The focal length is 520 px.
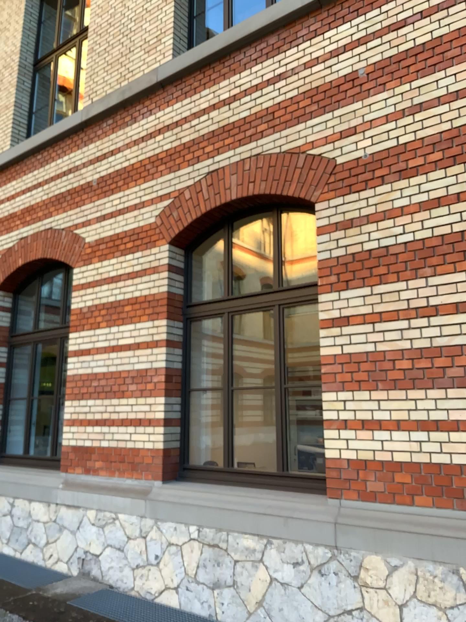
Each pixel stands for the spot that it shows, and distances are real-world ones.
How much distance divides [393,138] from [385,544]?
2955 mm

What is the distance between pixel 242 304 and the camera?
489 cm

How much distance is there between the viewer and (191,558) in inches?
173

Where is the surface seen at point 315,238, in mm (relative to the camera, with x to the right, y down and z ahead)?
(693, -549, 4301)

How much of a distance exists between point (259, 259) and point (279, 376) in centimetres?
113

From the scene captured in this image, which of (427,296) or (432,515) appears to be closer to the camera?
(432,515)

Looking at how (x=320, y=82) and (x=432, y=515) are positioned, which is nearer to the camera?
(x=432, y=515)

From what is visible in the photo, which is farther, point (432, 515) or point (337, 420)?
point (337, 420)

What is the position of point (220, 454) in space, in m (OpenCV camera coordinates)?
(-0.10, 1.39, 4.80)

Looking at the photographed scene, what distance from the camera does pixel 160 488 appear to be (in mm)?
4773

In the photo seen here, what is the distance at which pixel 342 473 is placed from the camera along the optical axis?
3838 millimetres

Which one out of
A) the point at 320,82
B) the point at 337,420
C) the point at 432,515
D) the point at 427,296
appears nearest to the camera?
the point at 432,515

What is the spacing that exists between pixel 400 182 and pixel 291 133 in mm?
1219

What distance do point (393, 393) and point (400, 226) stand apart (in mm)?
1241

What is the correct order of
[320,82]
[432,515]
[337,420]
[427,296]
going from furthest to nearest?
[320,82] > [337,420] > [427,296] > [432,515]

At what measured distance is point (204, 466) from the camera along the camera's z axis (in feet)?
15.9

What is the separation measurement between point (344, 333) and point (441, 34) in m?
2.36

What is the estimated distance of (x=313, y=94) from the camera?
4625 millimetres

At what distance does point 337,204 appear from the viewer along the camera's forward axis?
167 inches

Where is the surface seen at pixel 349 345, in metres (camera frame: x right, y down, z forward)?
(0.90, 0.31, 3.98)

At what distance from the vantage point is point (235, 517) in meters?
4.20

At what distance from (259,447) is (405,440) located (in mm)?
1470

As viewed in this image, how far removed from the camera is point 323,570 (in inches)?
145
